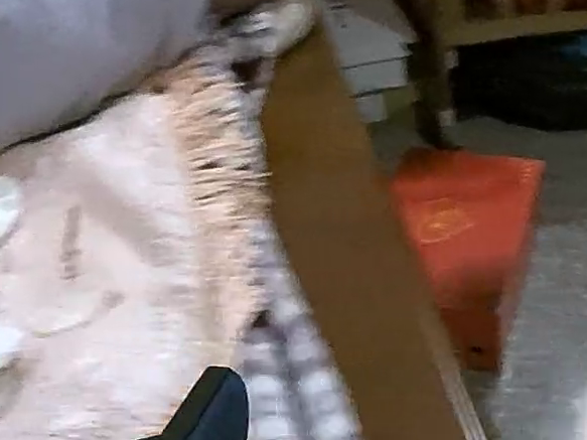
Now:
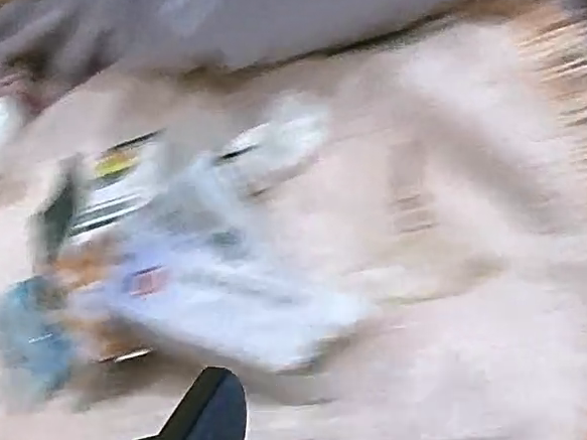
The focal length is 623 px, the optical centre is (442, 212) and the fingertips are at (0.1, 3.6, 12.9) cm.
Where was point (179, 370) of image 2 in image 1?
out of view
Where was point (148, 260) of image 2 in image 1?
out of view
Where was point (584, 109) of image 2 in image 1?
[201, 158]
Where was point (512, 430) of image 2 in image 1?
[107, 419]
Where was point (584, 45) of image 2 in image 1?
[214, 105]
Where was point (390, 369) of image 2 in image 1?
[36, 383]
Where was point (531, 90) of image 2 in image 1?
[164, 148]
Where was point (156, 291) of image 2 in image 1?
out of view
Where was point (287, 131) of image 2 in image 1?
out of view
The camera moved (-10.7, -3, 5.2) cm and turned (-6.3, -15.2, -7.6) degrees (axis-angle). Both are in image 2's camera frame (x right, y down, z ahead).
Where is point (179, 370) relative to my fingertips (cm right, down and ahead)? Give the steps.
In image 1: out of view, so can't triangulate
Estimated depth ≈ 26.2 cm
Right of the camera ≈ -12.1 cm
Down from the camera ≈ 7.3 cm
Offset = (right, down, depth) - fingertips = (-12.1, 7.3, 26.2) - (0.1, 3.6, 12.9) = (-12.2, 3.7, 13.3) cm
Would the fingertips close on that exact spot? no
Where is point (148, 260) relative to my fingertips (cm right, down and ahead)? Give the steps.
In image 1: out of view, so can't triangulate
Estimated depth ≈ 27.2 cm
Right of the camera ≈ -14.0 cm
Down from the camera ≈ 2.3 cm
Offset = (right, down, depth) - fingertips = (-14.0, 2.3, 27.2) - (0.1, 3.6, 12.9) = (-14.1, -1.3, 14.3) cm
Would the fingertips close on that exact spot? no
